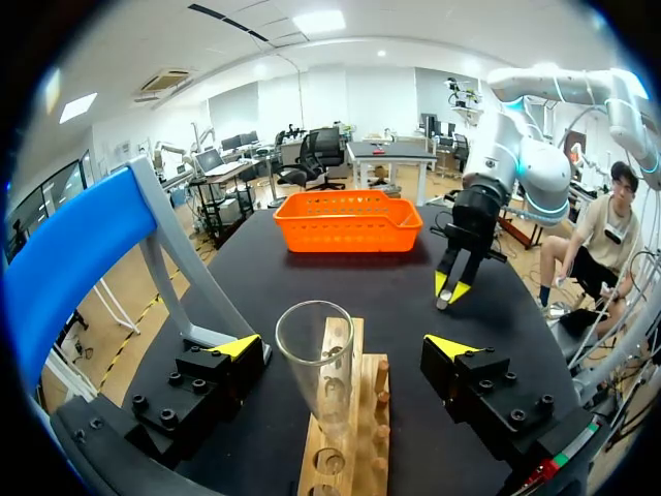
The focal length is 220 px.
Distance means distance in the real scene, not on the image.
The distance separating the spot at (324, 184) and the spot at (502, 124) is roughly 286 cm.
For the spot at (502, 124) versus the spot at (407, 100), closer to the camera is the spot at (502, 124).
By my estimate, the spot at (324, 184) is 296 cm from the camera.
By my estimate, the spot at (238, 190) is 231 cm from the camera.
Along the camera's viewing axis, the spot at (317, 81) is 370 cm out.
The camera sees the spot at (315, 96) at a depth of 393 cm.
